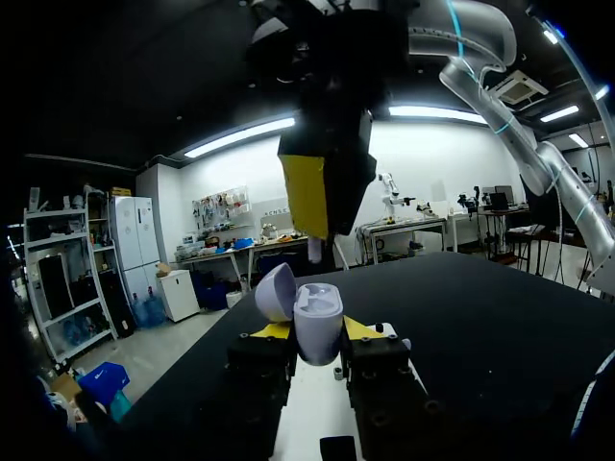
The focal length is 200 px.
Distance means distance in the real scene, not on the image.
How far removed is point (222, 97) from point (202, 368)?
353.1cm

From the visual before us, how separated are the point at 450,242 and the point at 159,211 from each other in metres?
4.800

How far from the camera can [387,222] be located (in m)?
2.516

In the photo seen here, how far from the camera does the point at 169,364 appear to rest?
3.728ft

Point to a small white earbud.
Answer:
(316, 250)

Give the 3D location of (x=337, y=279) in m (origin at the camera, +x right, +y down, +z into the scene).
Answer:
(0.046, 0.108, 0.563)

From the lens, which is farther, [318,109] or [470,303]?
[470,303]

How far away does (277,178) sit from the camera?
3.043 metres

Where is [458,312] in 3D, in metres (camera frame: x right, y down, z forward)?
(0.217, 0.112, 0.253)

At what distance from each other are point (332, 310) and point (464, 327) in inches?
9.67

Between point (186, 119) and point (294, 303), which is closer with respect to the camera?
point (294, 303)

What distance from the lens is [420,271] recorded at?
1.611 feet

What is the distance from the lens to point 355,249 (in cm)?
306.7

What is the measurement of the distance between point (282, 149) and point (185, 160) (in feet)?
13.832

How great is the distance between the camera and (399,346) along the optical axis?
0.232ft

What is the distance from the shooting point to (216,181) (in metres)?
3.097

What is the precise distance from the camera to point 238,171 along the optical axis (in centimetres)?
306.7

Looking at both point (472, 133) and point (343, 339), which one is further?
point (472, 133)
